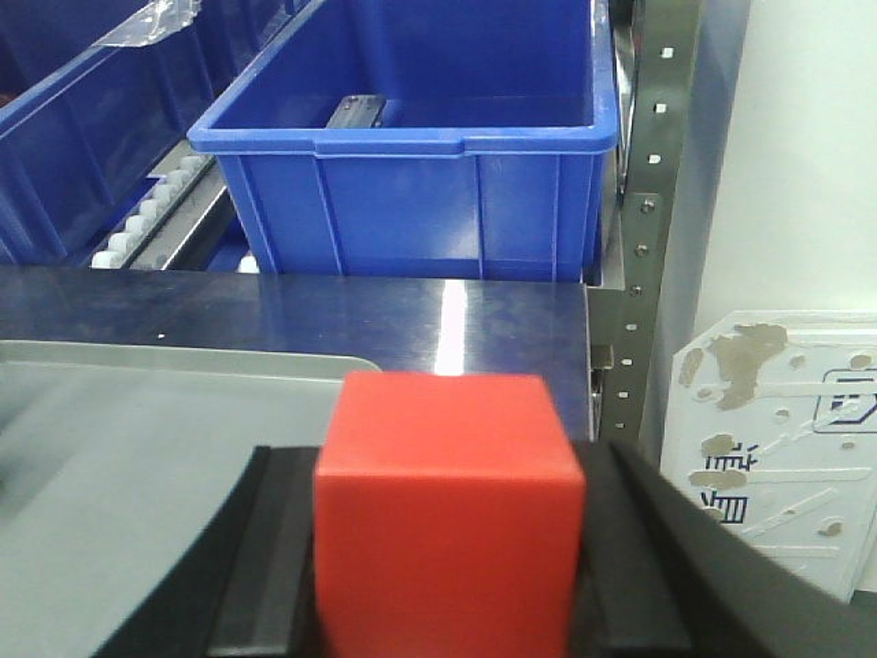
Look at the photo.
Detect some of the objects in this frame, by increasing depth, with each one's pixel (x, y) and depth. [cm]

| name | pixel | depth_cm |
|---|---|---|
| gray tray | [114, 459] | 43.3 |
| blue plastic bin | [467, 139] | 51.8 |
| blue plastic bin | [84, 126] | 74.6 |
| white plastic crate | [770, 428] | 88.5 |

